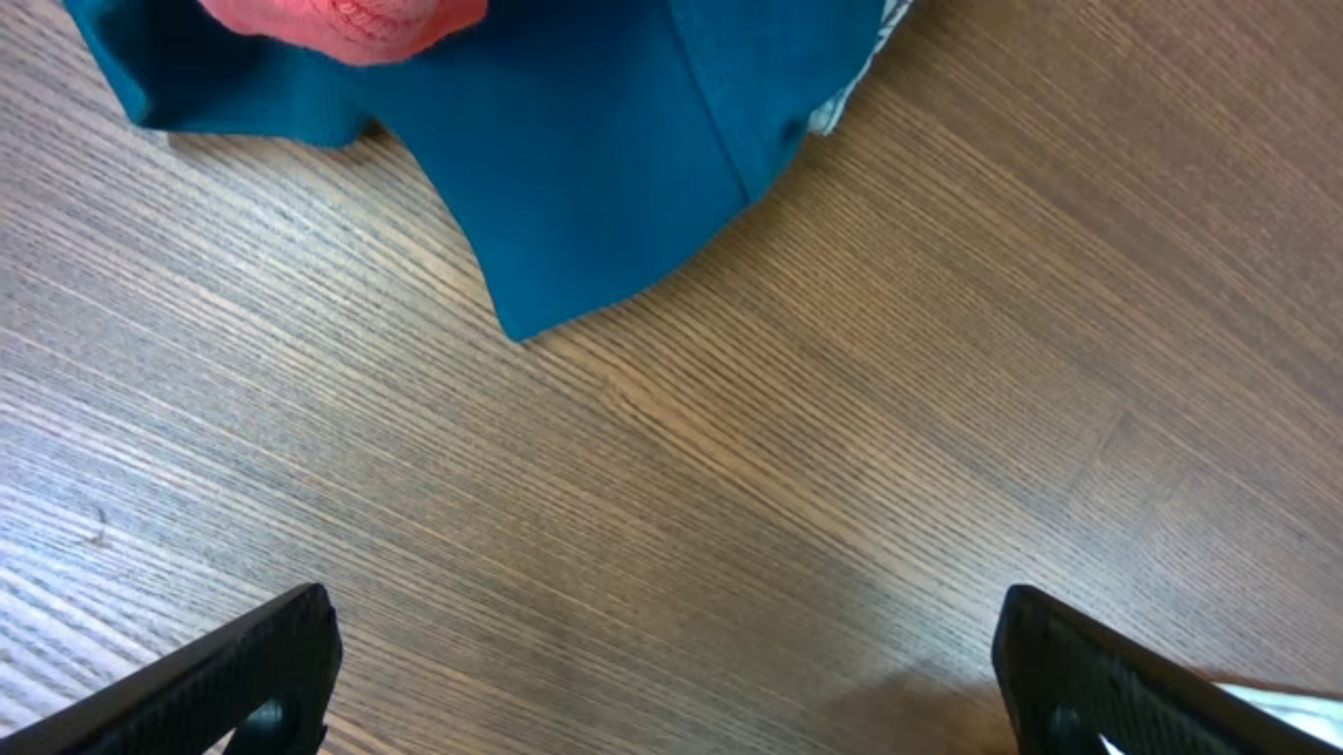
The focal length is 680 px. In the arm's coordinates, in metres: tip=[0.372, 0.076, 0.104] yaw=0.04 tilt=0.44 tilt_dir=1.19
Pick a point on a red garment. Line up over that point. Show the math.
Red garment: at (366, 32)
Where the gripper would land: (596, 466)
Error right in the image ≈ -0.044 m
Error up in the image ≈ 0.086 m
Image right, in the arm's axes = (cos(yaw), sin(yaw)) = (cos(0.04), sin(0.04)) = (0.999, 0.040)
Image up, in the arm's axes = (-sin(yaw), cos(yaw)) = (-0.040, 0.999)
Move = error right · image right + error up · image up = -0.044 · (0.999, 0.040) + 0.086 · (-0.040, 0.999) = (-0.047, 0.084) m
Target = tip + move = (0.372, 0.076) + (-0.047, 0.084) = (0.325, 0.160) m
Length of the move = √((-0.047)² + 0.084²) = 0.096 m
Lined up before moving (within 0.02 m)? 0.096 ≥ 0.02, so no
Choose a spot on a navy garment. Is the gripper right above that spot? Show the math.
Navy garment: at (599, 116)
Where the gripper would land: (596, 466)
Error right in the image ≈ -0.006 m
Error up in the image ≈ 0.085 m
Image right, in the arm's axes = (cos(yaw), sin(yaw)) = (cos(0.04), sin(0.04)) = (0.999, 0.040)
Image up, in the arm's axes = (-sin(yaw), cos(yaw)) = (-0.040, 0.999)
Move = error right · image right + error up · image up = -0.006 · (0.999, 0.040) + 0.085 · (-0.040, 0.999) = (-0.009, 0.085) m
Target = tip + move = (0.372, 0.076) + (-0.009, 0.085) = (0.363, 0.161) m
Length of the move = √((-0.009)² + 0.085²) = 0.085 m
Lined up (within 0.02 m)? 0.085 ≥ 0.02, so no
